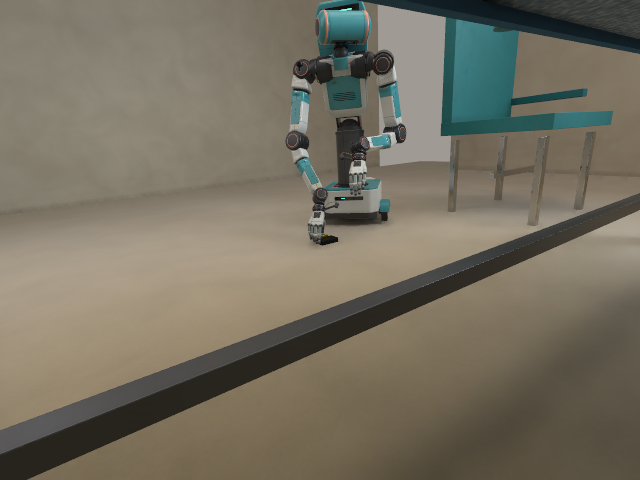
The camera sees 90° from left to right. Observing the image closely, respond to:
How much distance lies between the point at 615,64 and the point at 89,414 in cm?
404.4

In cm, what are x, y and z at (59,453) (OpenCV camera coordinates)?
(-23.0, 18.9, 28.5)

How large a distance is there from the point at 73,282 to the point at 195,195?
238.5 centimetres

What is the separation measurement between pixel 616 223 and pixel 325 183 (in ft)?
8.824

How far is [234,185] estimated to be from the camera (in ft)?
13.933

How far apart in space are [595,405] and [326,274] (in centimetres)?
80.9

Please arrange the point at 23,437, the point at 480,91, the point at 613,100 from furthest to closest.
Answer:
the point at 613,100
the point at 480,91
the point at 23,437

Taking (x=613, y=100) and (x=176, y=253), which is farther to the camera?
(x=613, y=100)

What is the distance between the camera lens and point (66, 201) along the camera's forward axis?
340.7 cm

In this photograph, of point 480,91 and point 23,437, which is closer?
point 23,437

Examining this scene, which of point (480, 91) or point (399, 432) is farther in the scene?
point (480, 91)

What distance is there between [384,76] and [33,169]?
358.3 cm

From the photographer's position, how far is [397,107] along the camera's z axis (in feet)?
5.330

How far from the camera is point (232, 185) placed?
4263mm

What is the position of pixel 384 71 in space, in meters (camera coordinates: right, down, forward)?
(0.304, -0.794, 1.520)

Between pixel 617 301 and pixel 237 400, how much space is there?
1033 millimetres

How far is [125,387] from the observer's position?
12.92 inches

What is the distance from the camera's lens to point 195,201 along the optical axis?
3155 mm

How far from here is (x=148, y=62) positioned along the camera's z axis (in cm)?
351.6

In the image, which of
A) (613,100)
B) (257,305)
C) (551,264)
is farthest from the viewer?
(613,100)

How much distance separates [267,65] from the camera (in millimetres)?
4182

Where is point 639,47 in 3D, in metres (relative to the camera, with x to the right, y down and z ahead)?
(0.892, -0.538, 0.900)

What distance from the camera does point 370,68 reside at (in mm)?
1522
